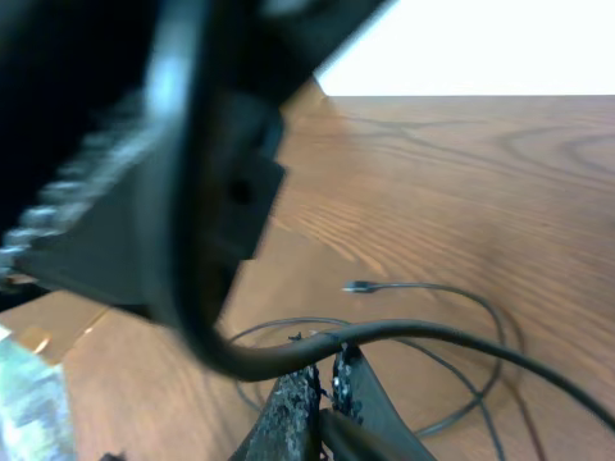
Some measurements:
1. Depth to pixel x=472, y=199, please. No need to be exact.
About 51 centimeters
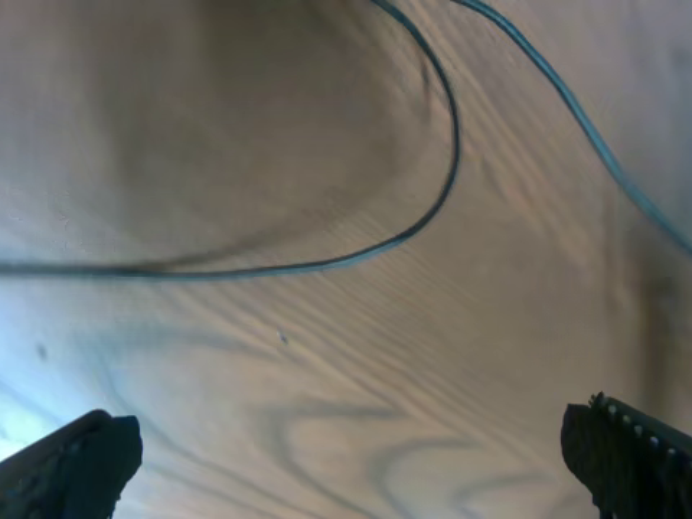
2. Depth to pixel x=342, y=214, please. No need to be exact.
About 30 centimeters
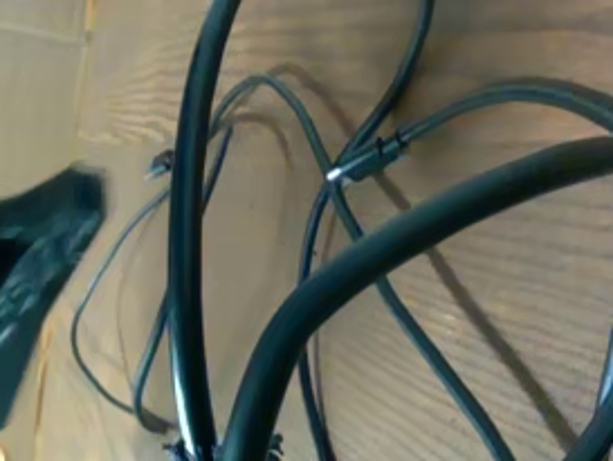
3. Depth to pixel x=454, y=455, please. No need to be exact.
About 21 centimeters
